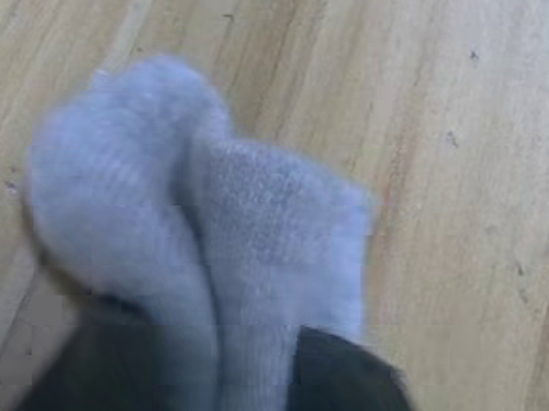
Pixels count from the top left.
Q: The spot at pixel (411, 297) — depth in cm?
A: 12.8
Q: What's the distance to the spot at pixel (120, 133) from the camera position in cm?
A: 10.1
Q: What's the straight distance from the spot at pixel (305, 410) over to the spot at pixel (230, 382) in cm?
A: 1.0
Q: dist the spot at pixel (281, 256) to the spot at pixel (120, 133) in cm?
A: 2.9
